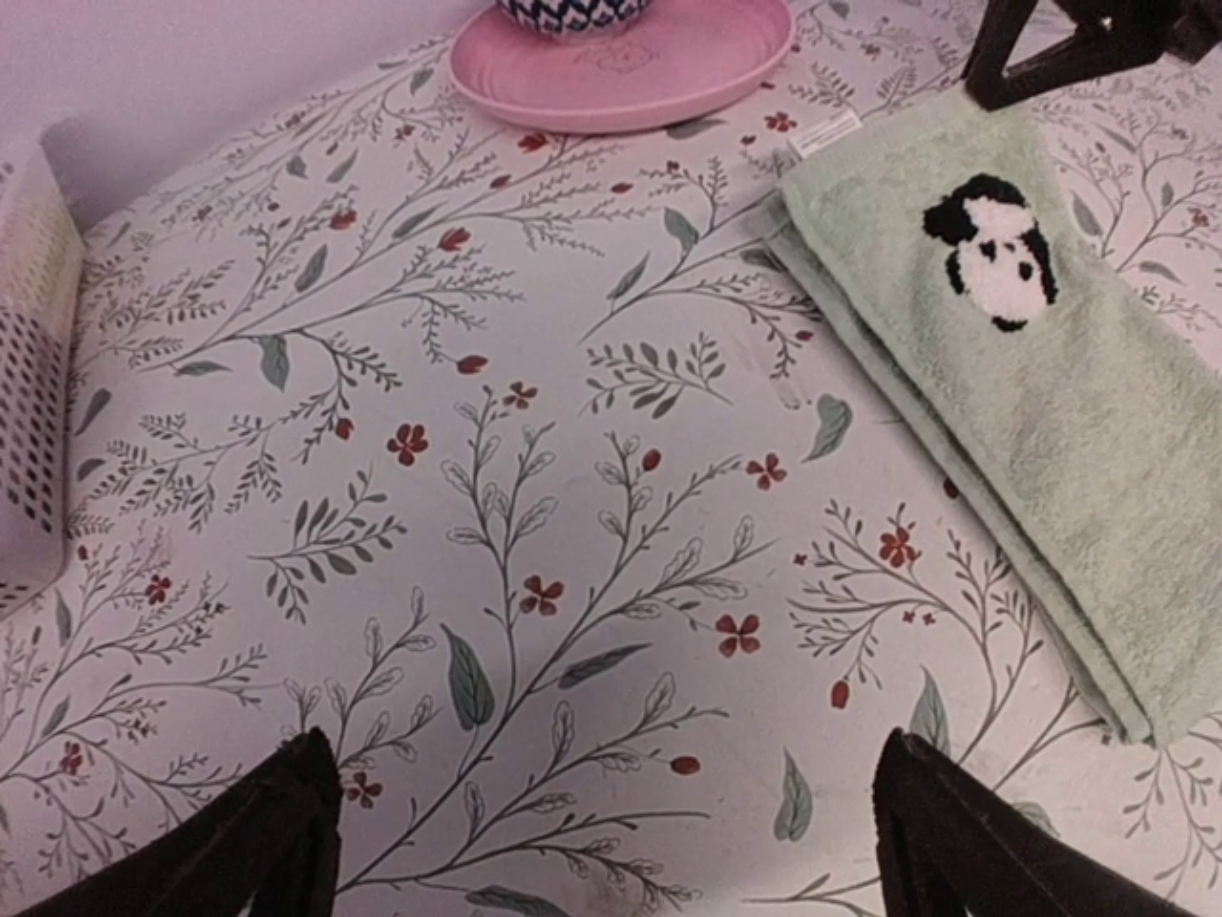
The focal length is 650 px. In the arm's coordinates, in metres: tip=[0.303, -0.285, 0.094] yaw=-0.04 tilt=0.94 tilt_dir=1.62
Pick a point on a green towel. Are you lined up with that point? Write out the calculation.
Green towel: at (1066, 411)
Spot straight below the gripper: (644, 774)
Error right in the picture ≈ 0.150 m
Error up in the picture ≈ 0.099 m
Picture right, in the arm's axes = (cos(yaw), sin(yaw)) = (cos(-0.04), sin(-0.04)) = (0.999, -0.040)
Picture up, in the arm's axes = (-sin(yaw), cos(yaw)) = (0.040, 0.999)
Move = error right × picture right + error up × picture up = 0.150 × (0.999, -0.040) + 0.099 × (0.040, 0.999) = (0.154, 0.093) m
Goal = tip + move = (0.303, -0.285) + (0.154, 0.093) = (0.457, -0.192) m
Distance to move = √(0.154² + 0.093²) = 0.180 m
Lined up (within 0.02 m)? 0.180 ≥ 0.02, so no
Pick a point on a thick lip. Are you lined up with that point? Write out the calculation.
Thick lip: at (753, 75)
Spot straight below the gripper: (644, 774)
Error right in the picture ≈ 0.064 m
Error up in the picture ≈ 0.285 m
Picture right, in the arm's axes = (cos(yaw), sin(yaw)) = (cos(-0.04), sin(-0.04)) = (0.999, -0.040)
Picture up, in the arm's axes = (-sin(yaw), cos(yaw)) = (0.040, 0.999)
Move = error right × picture right + error up × picture up = 0.064 × (0.999, -0.040) + 0.285 × (0.040, 0.999) = (0.075, 0.282) m
Goal = tip + move = (0.303, -0.285) + (0.075, 0.282) = (0.378, -0.003) m
Distance to move = √(0.075² + 0.282²) = 0.292 m
Lined up (within 0.02 m)? 0.292 ≥ 0.02, so no
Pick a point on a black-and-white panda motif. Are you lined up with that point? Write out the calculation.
Black-and-white panda motif: at (999, 262)
Spot straight below the gripper: (644, 774)
Error right in the picture ≈ 0.141 m
Error up in the picture ≈ 0.160 m
Picture right, in the arm's axes = (cos(yaw), sin(yaw)) = (cos(-0.04), sin(-0.04)) = (0.999, -0.040)
Picture up, in the arm's axes = (-sin(yaw), cos(yaw)) = (0.040, 0.999)
Move = error right × picture right + error up × picture up = 0.141 × (0.999, -0.040) + 0.160 × (0.040, 0.999) = (0.147, 0.154) m
Goal = tip + move = (0.303, -0.285) + (0.147, 0.154) = (0.450, -0.131) m
Distance to move = √(0.147² + 0.154²) = 0.213 m
Lined up (within 0.02 m)? 0.213 ≥ 0.02, so no
